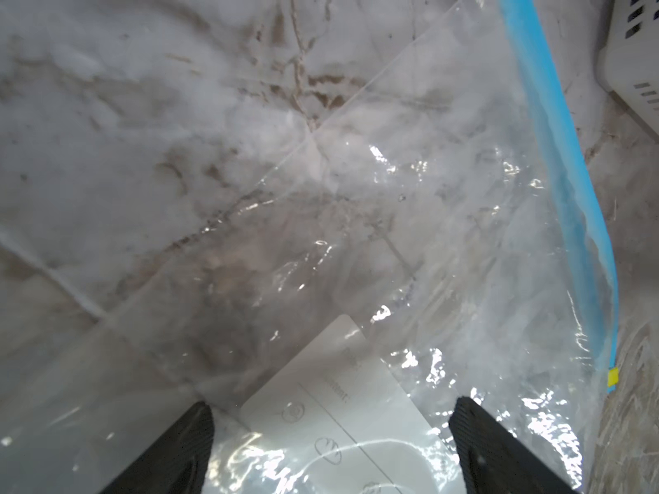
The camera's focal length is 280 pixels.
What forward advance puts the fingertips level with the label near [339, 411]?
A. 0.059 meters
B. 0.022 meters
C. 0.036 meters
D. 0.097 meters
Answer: B.
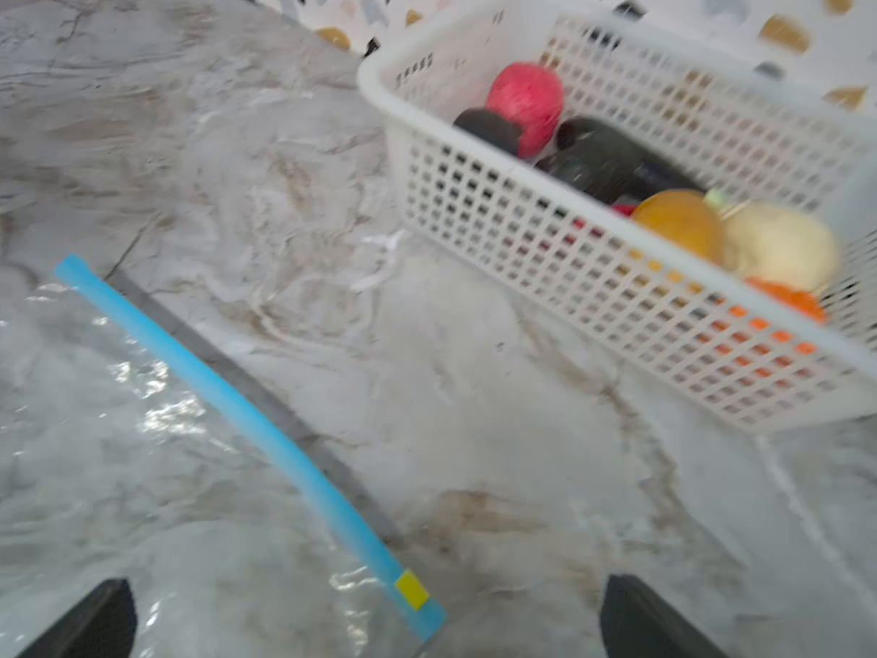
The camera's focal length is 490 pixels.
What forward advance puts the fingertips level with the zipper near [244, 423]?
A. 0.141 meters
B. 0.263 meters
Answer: A.
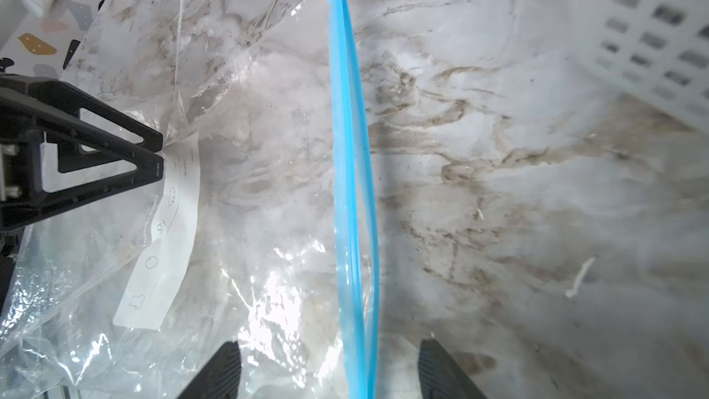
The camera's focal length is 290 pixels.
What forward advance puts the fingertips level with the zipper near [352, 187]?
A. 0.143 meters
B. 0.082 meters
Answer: B.
